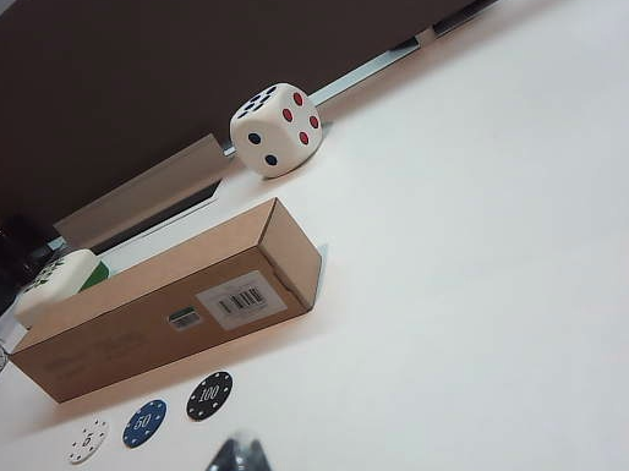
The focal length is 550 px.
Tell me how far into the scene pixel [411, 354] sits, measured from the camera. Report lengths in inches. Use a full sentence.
Pixel [411, 354] sits 12.4 in from the camera.

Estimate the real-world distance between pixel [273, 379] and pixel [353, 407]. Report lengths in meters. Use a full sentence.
The Euclidean distance from pixel [273, 379] to pixel [353, 407] measures 0.076 m.

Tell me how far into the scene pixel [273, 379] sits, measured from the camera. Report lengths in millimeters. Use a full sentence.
From the lens, pixel [273, 379] is about 367 mm away.

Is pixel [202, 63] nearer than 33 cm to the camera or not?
no

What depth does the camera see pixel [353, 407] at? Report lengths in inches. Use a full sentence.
The estimated depth of pixel [353, 407] from the camera is 12.2 in.

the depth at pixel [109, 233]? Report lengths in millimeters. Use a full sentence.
The range from the camera to pixel [109, 233] is 914 mm.

